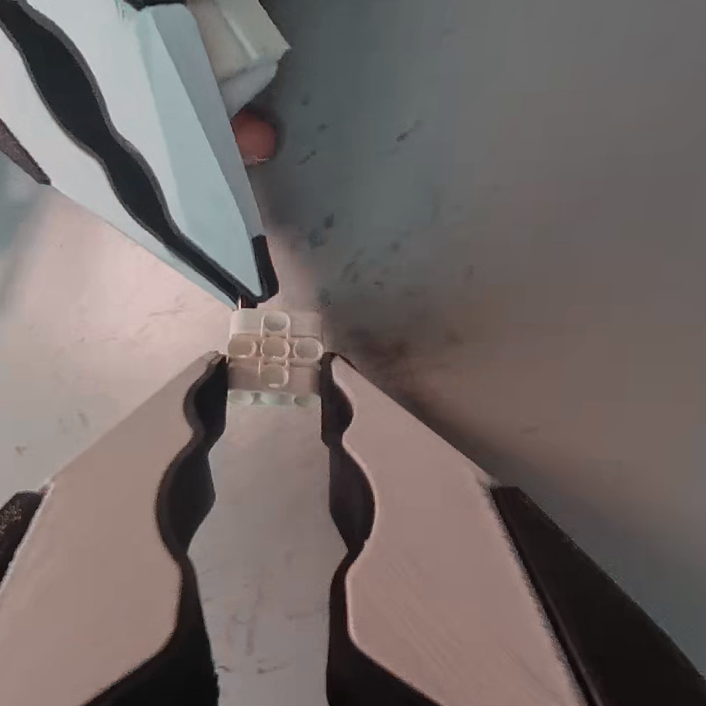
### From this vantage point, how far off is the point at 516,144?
Maybe 17cm.

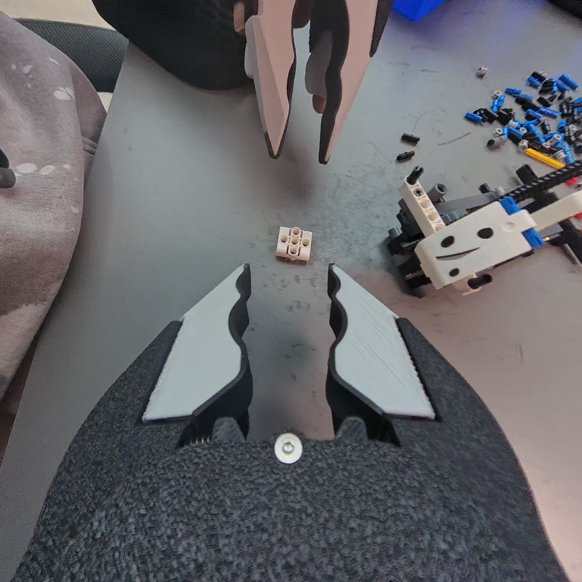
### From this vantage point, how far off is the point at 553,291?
Maybe 20cm.

